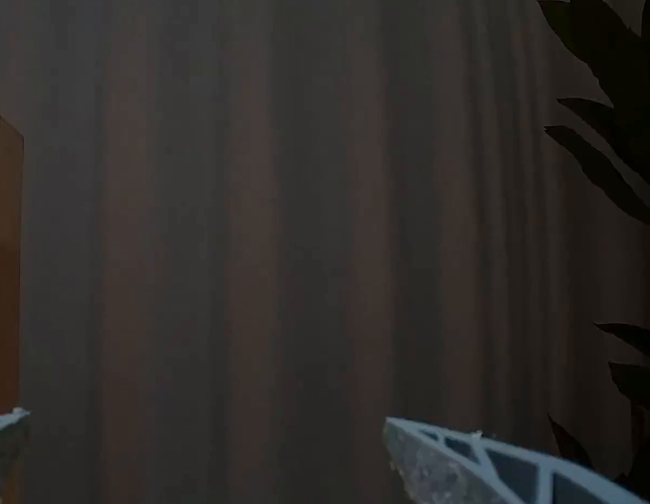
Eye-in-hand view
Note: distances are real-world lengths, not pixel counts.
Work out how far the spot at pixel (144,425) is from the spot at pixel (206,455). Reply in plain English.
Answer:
Roughly 120 millimeters.
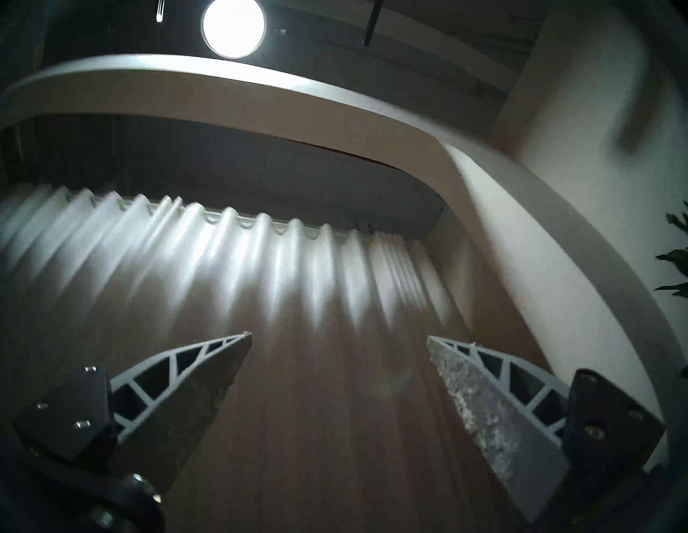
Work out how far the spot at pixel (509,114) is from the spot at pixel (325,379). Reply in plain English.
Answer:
Roughly 2067 millimeters.
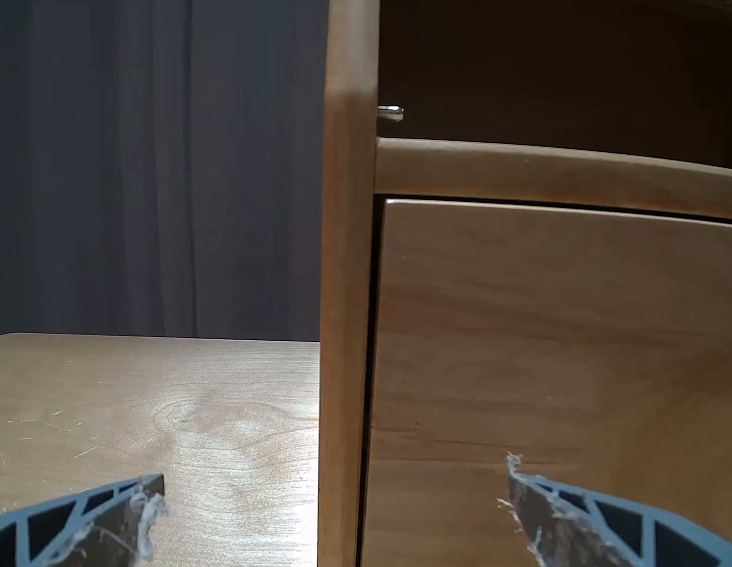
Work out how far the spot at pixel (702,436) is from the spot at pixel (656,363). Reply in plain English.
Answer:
Roughly 35 millimeters.
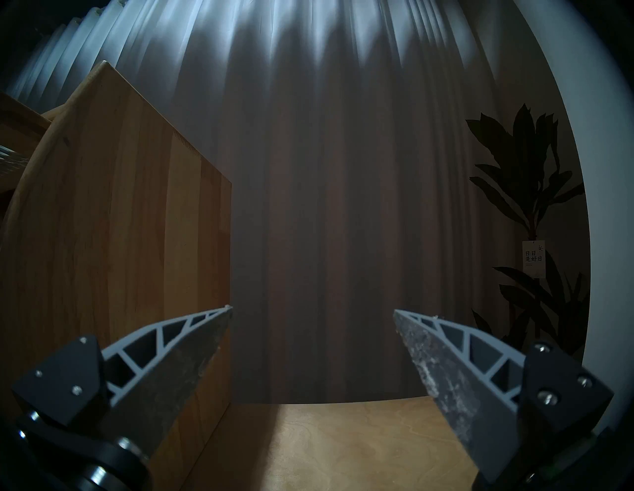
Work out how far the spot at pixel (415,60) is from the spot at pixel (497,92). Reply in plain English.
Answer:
Roughly 482 millimeters.
